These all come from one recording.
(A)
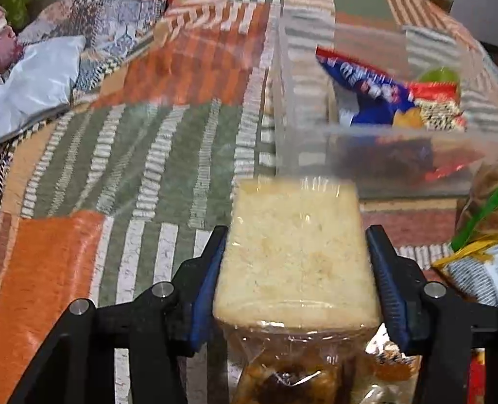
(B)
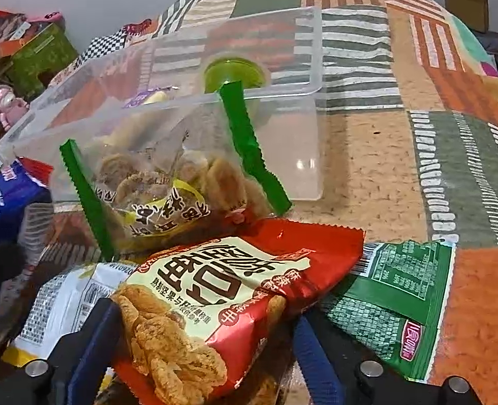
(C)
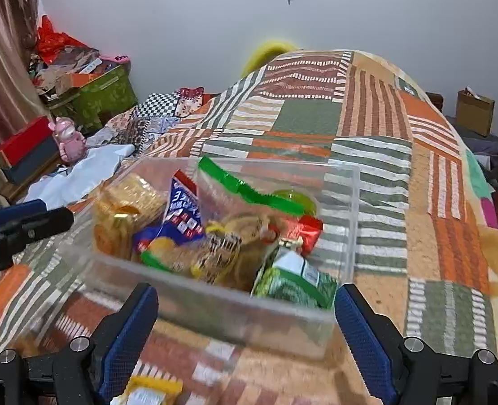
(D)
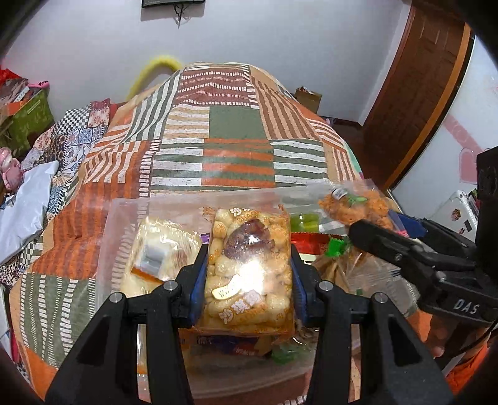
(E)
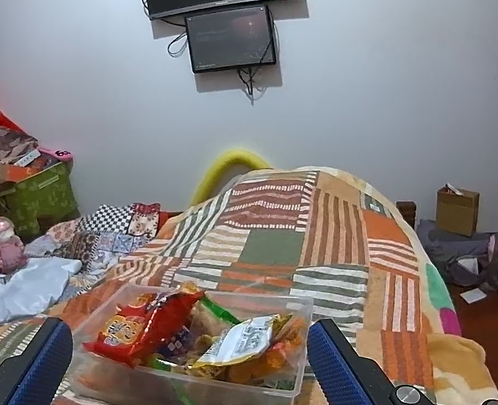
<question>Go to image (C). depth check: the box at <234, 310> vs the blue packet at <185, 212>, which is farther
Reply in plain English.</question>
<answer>The blue packet.</answer>
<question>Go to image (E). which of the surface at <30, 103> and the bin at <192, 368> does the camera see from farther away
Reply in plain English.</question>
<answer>The surface at <30, 103> is the farther one.</answer>
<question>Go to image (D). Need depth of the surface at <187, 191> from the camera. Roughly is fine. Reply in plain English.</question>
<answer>The surface at <187, 191> sits about 10 inches away.</answer>
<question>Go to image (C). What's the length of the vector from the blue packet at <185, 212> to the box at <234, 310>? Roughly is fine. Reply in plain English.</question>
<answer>4 inches</answer>
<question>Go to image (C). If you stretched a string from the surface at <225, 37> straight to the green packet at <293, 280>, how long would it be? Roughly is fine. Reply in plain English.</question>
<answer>Roughly 62 inches.</answer>
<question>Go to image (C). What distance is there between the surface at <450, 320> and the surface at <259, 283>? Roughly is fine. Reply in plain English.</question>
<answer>approx 7 inches</answer>
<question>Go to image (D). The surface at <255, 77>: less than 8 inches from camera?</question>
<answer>no</answer>
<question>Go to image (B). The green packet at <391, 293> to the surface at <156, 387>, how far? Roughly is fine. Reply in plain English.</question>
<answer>Looks like 4 inches.</answer>
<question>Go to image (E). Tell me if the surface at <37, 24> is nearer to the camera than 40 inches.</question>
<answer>no</answer>
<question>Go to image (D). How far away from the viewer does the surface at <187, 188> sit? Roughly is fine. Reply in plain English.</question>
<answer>I'd estimate 10 inches.</answer>
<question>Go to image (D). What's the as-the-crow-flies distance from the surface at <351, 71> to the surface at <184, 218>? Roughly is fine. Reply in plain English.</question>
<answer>Roughly 80 inches.</answer>
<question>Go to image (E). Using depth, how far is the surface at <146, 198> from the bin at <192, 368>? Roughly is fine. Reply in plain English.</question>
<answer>I'd say 67 inches.</answer>
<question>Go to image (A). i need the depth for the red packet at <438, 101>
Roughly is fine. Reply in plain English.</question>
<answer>Looks like 9 inches.</answer>
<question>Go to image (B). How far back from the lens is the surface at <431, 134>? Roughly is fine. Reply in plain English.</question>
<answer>I'd estimate 8 inches.</answer>
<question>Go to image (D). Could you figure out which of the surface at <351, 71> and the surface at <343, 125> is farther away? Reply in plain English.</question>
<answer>The farther one is the surface at <343, 125>.</answer>
